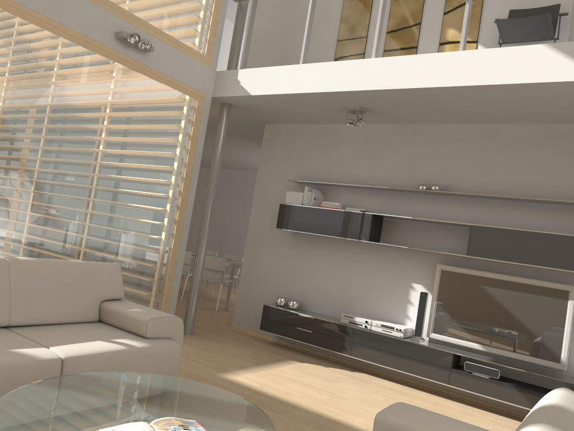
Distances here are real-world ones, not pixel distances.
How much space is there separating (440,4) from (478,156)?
1784mm

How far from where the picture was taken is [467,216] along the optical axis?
4.97 m

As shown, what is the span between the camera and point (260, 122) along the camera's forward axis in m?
6.46

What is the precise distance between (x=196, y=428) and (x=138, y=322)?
4.77 ft

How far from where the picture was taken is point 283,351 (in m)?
5.58

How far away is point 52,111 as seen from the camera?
4.13m

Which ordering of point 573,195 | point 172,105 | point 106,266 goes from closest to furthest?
point 106,266 → point 573,195 → point 172,105

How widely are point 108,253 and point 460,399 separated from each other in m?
3.62

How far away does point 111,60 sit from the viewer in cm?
453

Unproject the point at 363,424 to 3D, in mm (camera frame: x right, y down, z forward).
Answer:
(557, 1520, 3619)

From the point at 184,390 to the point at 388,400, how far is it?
7.68ft

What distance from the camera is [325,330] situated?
5.34 metres

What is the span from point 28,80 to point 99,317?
77.2 inches

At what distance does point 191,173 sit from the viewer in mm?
5494

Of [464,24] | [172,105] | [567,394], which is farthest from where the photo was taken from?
[172,105]

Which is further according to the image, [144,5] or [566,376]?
[144,5]

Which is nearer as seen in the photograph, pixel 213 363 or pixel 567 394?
pixel 567 394

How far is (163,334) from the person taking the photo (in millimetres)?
3479

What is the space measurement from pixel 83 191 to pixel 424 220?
3267mm

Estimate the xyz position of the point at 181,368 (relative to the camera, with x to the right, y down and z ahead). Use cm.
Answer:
(-91, 132, 428)

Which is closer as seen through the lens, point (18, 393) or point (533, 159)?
point (18, 393)

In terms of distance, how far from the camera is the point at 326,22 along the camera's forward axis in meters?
6.23

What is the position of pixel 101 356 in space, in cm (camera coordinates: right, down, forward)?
(-108, 83, 291)
